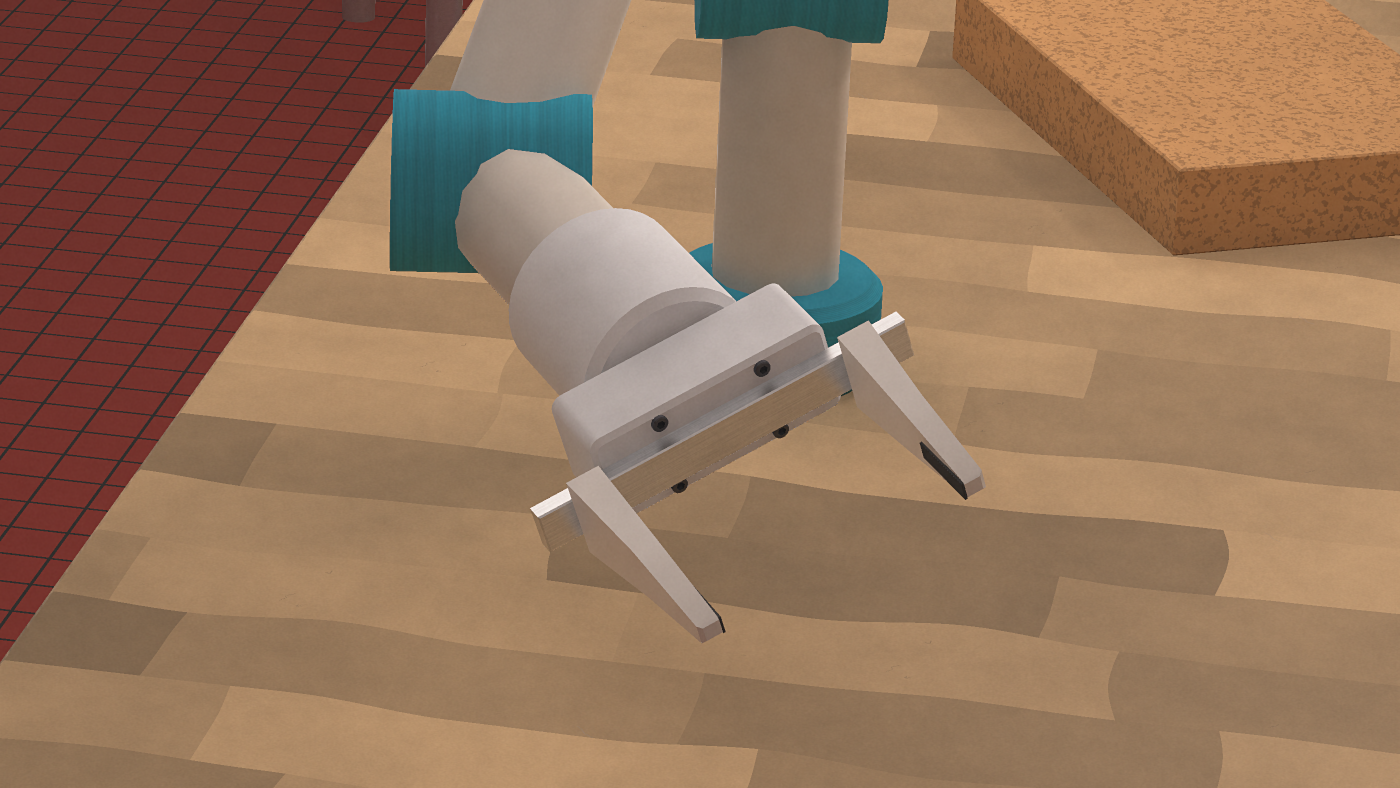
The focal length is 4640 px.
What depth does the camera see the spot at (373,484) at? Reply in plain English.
Seen from the camera, the spot at (373,484) lies at a depth of 1.50 metres.
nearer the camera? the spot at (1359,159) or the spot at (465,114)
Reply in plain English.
Comparing the spot at (1359,159) with the spot at (465,114), the nearer to the camera is the spot at (465,114).
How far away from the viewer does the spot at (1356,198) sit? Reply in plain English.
Relative to the camera, the spot at (1356,198) sits at a depth of 1.72 metres.
